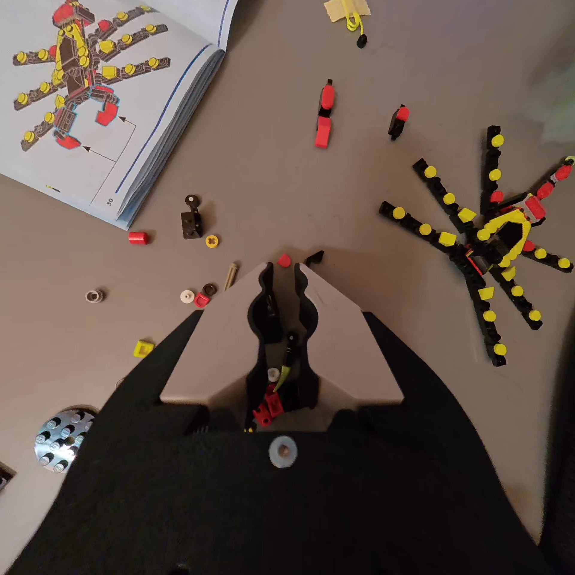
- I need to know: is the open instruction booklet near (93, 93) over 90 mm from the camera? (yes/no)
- Yes.
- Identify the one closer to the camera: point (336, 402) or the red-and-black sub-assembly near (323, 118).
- Point (336, 402).
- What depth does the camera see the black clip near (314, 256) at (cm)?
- Around 15.6 cm.
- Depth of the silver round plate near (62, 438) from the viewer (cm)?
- Around 12.8 cm.
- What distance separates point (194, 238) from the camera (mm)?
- Around 151 mm.
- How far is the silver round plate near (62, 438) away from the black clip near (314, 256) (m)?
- Around 0.172 m.
